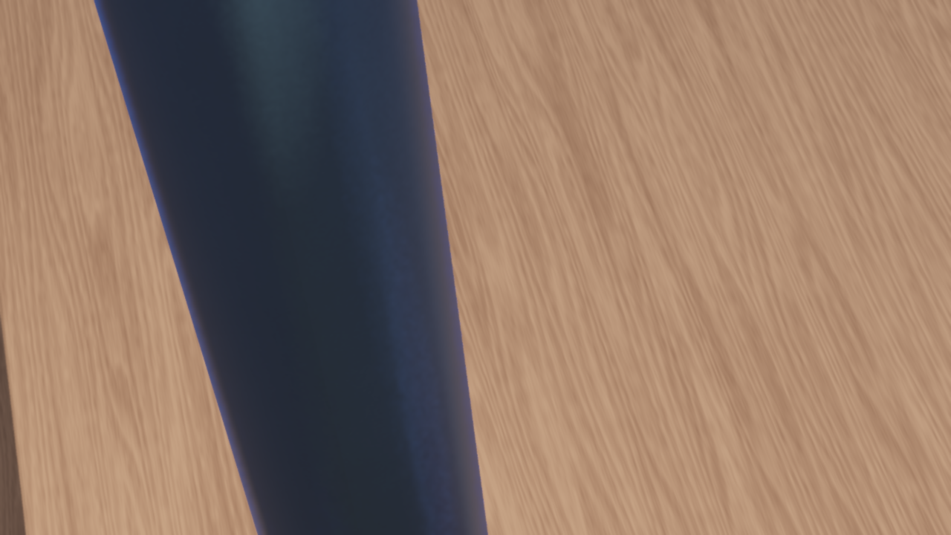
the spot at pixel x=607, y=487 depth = 78.3 centimetres
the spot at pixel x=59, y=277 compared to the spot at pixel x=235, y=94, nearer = The spot at pixel x=235, y=94
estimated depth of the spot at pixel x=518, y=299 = 84.5 centimetres
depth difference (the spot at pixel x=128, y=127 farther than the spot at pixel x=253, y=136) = 67.1 centimetres
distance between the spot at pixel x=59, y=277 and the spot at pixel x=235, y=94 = 64.9 centimetres
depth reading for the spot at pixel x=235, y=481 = 80.8 centimetres
